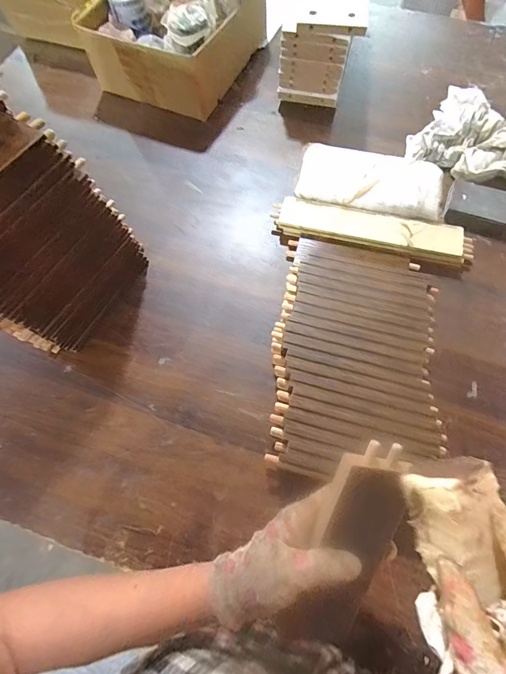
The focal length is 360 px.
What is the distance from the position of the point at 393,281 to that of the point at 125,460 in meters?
0.427

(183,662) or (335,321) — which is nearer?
(183,662)

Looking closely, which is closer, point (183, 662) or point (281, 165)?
point (183, 662)

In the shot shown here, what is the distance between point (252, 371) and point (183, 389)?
9.8 centimetres

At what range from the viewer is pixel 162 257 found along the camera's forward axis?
58.2cm

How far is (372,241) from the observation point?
549 millimetres

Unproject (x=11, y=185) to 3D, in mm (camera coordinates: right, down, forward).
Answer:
(-230, -146, 350)

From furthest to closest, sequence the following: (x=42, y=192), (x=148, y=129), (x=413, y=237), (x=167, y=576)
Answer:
1. (x=148, y=129)
2. (x=413, y=237)
3. (x=42, y=192)
4. (x=167, y=576)

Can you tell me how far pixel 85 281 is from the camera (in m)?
0.489

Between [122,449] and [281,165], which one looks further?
[281,165]

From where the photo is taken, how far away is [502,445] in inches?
18.34

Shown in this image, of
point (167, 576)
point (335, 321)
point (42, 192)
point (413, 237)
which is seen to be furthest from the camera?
point (413, 237)

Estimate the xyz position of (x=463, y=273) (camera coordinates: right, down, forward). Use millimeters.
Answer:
(325, -99, 540)

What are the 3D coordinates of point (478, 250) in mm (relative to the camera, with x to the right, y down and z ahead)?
(360, -139, 553)

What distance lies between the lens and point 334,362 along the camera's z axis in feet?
1.472

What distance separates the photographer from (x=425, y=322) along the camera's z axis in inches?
18.04

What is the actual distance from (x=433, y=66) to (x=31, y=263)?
825mm

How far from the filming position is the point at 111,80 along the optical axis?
66.2cm

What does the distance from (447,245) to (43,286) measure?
0.555 metres

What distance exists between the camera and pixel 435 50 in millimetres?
704

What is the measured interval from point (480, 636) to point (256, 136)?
2.343ft

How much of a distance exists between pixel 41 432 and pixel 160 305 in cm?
22.9

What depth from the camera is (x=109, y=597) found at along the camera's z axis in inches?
12.77
